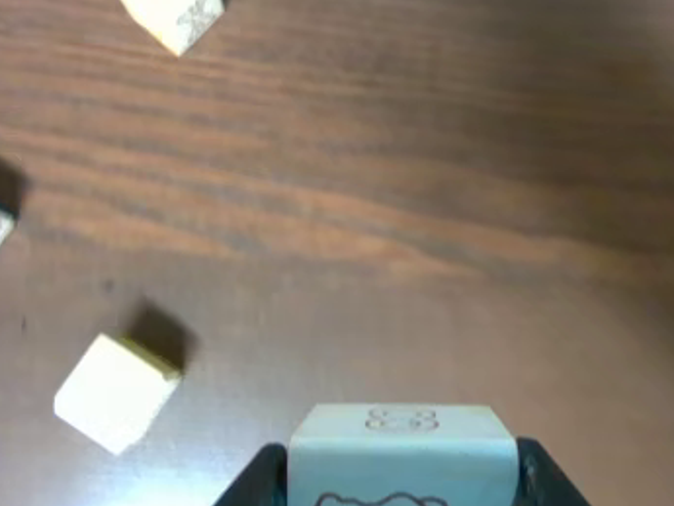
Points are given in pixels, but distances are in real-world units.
The spot at (165,368) and the spot at (424,383) are 10.9 cm apart.
The camera is separated from the spot at (319,342) by 27.8 cm.
In camera coordinates, the spot at (34,155) has a depth of 28.8 cm.
